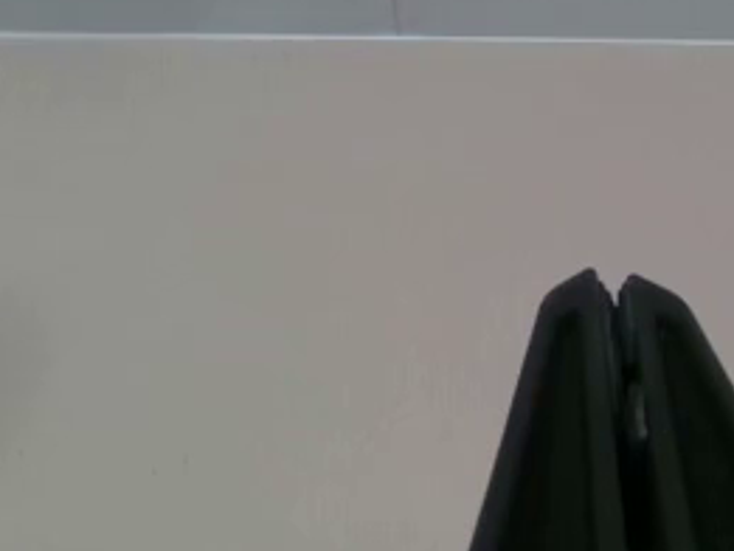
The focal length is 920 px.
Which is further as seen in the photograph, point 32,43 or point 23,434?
point 32,43

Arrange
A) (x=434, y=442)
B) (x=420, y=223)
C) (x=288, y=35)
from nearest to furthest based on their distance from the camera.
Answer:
(x=434, y=442)
(x=420, y=223)
(x=288, y=35)

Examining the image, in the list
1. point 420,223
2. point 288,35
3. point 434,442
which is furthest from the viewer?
point 288,35

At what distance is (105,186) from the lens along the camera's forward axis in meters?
0.59

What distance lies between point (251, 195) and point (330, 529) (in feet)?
0.86

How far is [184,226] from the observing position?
1.791 ft

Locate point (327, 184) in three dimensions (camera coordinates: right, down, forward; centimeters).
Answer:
(-2.1, -5.4, 56.3)

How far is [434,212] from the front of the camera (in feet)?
1.72

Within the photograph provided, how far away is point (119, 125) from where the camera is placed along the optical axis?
0.66 meters

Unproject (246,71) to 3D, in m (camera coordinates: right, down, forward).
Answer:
(-0.084, -0.149, 0.712)

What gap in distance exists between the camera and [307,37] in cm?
77.7

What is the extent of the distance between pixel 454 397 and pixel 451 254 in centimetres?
11.1

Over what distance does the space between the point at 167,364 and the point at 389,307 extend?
106 mm

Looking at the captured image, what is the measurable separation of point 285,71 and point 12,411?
35.2 centimetres

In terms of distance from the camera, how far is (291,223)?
0.53 m

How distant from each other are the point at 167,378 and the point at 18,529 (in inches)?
3.59

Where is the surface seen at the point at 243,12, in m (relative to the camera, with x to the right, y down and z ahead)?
(-0.094, -0.210, 0.779)

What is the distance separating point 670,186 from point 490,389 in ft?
0.63

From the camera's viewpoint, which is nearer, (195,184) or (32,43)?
(195,184)

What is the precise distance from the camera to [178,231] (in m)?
0.54

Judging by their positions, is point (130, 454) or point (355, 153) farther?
point (355, 153)

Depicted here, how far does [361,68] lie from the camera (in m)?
0.70

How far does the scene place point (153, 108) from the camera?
675mm
